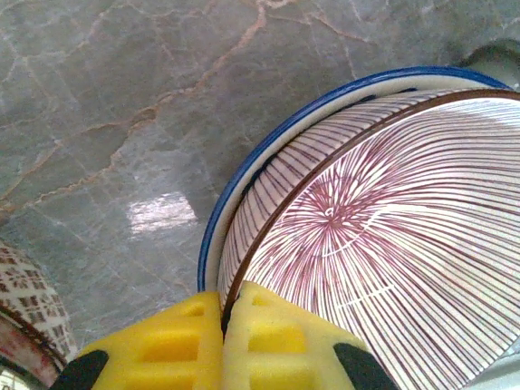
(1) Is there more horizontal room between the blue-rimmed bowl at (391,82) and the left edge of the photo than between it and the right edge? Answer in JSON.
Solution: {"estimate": "yes"}
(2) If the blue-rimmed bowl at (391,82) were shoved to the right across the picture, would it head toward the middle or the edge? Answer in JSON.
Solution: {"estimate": "the edge"}
